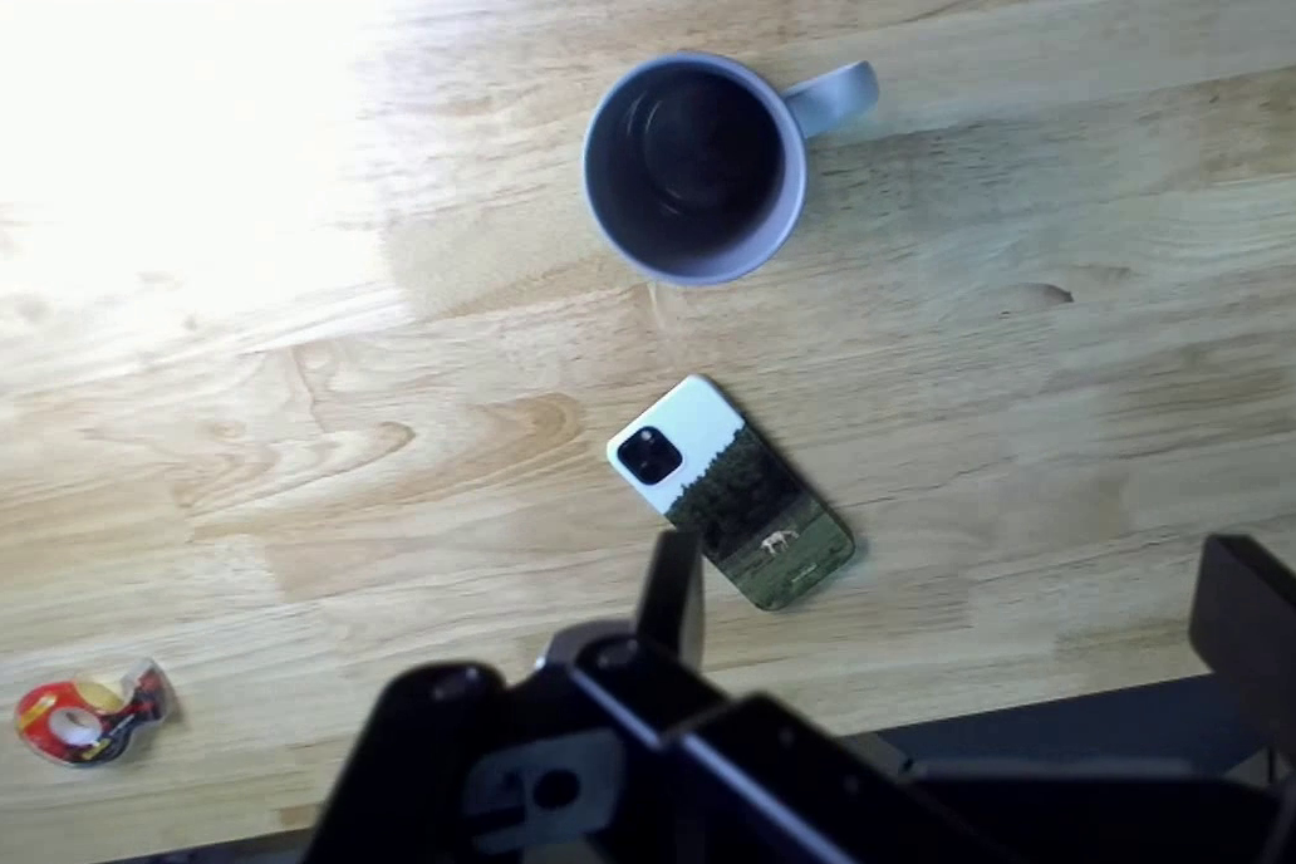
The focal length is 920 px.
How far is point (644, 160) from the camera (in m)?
0.455
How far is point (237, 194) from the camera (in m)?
0.463
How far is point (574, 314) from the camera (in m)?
0.495
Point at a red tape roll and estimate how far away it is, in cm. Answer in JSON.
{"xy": [88, 720], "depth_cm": 57.5}
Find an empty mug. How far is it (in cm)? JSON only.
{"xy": [693, 168], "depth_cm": 46.0}
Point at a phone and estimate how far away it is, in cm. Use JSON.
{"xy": [740, 494], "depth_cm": 53.3}
